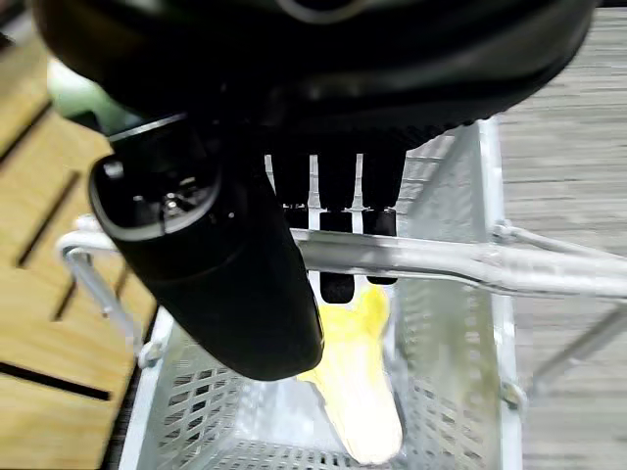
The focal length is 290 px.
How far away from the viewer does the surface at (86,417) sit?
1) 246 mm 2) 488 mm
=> 2
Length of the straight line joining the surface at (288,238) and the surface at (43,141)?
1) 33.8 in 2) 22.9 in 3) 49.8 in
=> 2
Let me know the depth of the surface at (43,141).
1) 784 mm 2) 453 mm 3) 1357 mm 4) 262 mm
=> 2
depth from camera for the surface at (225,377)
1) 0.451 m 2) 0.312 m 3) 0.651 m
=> 2
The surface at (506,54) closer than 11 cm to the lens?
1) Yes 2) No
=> 1
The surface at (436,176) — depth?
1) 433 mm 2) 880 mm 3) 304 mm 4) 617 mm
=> 3
